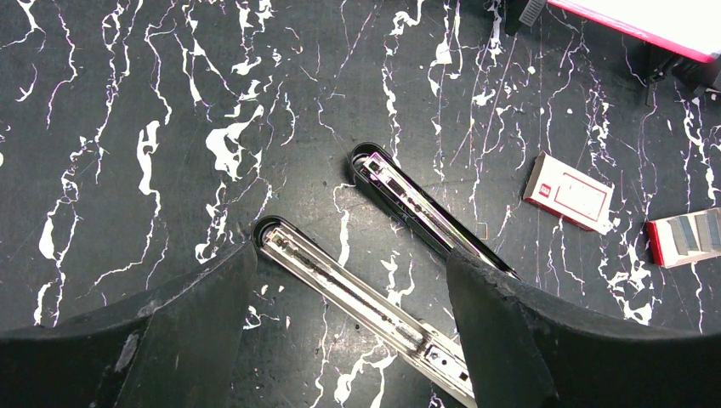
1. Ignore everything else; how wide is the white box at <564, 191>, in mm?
Roughly 39 mm.
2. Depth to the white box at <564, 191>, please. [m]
Roughly 0.296 m.
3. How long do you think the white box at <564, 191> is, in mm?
Roughly 72 mm.
